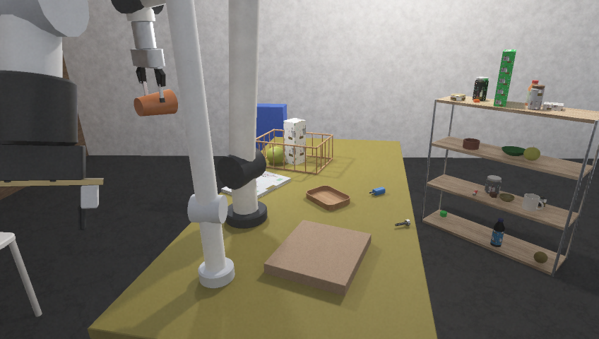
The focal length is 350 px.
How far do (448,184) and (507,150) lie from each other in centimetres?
42.3

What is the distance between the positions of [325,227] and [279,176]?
1.495ft

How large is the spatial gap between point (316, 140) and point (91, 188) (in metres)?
1.60

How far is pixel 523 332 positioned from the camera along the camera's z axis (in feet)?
5.21

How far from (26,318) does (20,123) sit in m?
1.98

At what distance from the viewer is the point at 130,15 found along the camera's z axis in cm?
102.7

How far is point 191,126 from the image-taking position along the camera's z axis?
69.2 centimetres

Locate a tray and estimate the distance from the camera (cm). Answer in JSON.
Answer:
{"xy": [328, 198], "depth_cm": 124.4}

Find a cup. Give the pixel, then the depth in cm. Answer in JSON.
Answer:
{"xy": [155, 104], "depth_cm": 112.5}

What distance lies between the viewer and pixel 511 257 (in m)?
2.10

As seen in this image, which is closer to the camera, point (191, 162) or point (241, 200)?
point (191, 162)

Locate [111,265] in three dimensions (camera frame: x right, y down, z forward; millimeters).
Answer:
(-1132, 582, 2127)

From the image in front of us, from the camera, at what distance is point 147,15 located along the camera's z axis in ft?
3.40

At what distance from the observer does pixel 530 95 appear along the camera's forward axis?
6.112ft

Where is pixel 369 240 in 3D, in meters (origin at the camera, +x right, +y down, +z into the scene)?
(0.192, 0.194, 0.961)

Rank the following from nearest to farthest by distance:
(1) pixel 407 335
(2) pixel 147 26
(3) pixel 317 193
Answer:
(1) pixel 407 335
(2) pixel 147 26
(3) pixel 317 193

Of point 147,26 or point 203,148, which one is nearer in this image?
point 203,148

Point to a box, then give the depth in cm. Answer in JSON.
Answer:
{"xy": [320, 256], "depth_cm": 87.7}

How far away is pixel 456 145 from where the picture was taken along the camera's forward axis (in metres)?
2.25

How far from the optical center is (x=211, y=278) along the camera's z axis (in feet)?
2.64
